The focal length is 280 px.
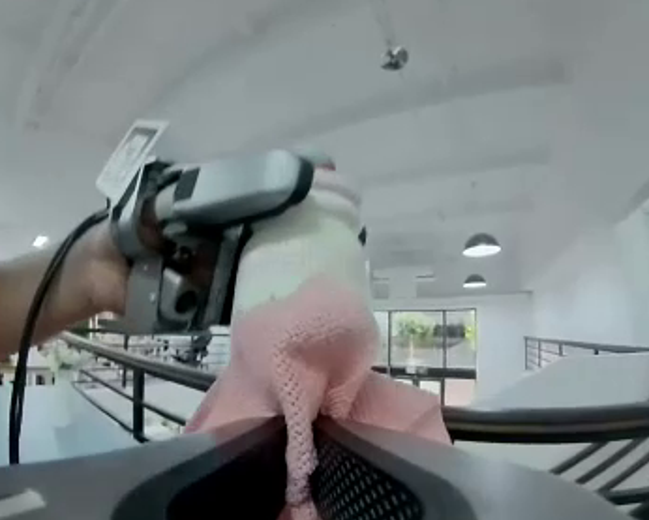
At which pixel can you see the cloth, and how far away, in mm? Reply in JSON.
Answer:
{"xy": [302, 357], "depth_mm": 106}

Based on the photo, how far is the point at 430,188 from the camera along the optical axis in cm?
454.1

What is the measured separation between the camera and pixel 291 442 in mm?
95

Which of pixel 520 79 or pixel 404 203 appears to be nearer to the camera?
pixel 520 79

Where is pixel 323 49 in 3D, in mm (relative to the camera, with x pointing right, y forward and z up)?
(11, 2369, 1981)

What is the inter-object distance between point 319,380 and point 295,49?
304.8cm

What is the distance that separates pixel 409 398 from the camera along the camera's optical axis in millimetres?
119

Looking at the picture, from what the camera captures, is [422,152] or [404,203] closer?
[422,152]

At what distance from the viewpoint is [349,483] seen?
0.258ft

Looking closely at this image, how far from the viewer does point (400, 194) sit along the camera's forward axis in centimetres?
479.0

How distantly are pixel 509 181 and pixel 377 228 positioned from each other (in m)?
2.656

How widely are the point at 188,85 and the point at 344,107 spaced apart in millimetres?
1758

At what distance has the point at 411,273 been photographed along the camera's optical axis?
6.703 meters

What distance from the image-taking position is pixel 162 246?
0.570 ft

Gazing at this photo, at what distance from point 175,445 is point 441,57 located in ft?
10.732

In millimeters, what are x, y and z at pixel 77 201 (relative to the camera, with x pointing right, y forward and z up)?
(-4250, 3924, 1089)

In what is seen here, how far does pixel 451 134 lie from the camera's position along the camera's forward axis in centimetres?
337.9

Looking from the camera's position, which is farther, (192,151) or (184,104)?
(192,151)
